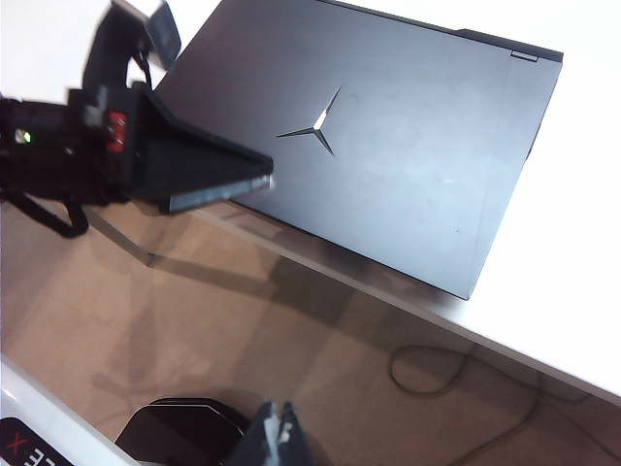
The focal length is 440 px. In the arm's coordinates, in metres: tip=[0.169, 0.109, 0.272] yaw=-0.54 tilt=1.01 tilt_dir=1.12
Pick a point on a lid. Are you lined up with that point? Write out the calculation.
Lid: pixel (388, 136)
Spot straight below the gripper: (383, 447)
Offset right in the picture ≈ 0.034 m
Offset up in the picture ≈ 0.247 m
Picture right, in the arm's axes = (cos(yaw), sin(yaw)) = (cos(-0.54), sin(-0.54)) = (0.858, -0.514)
Picture up, in the arm's axes = (-sin(yaw), cos(yaw)) = (0.514, 0.858)
Move = offset right · picture right + offset up · picture up = 0.034 · (0.858, -0.514) + 0.247 · (0.514, 0.858) = (0.156, 0.194) m
Goal = tip + move = (0.169, 0.109) + (0.156, 0.194) = (0.325, 0.303) m
Distance to move = √(0.156² + 0.194²) = 0.249 m
Lined up (within 0.02 m)? 0.249 ≥ 0.02, so no
